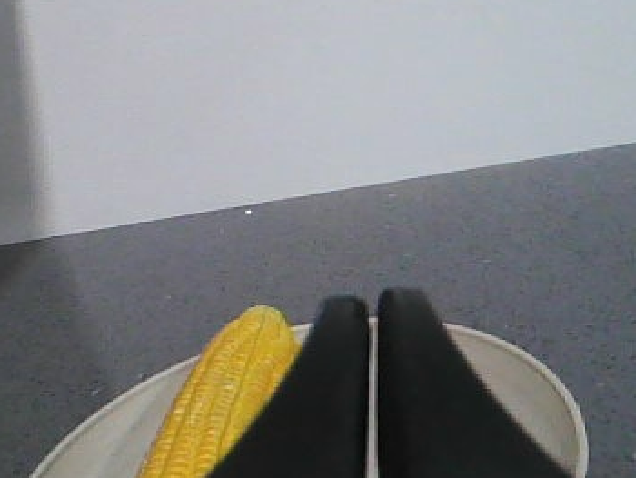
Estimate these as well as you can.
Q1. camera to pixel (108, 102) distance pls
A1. About 67.4 cm from the camera.

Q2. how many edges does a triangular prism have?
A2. nine

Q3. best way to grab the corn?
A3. Close the fingers across its narrow width near the middle, using gentle force and keeping clear of the dish rim.

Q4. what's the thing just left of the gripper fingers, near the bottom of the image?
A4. a yellow corn cob

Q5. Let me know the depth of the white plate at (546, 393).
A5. The white plate at (546, 393) sits about 33.5 cm away.

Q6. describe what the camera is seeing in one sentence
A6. A yellow ear of corn sits in a pale round dish on a dark speckled surface, with dark gripper fingers in front and a plain whitish wall behind.

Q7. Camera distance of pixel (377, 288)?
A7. Around 50.7 cm.

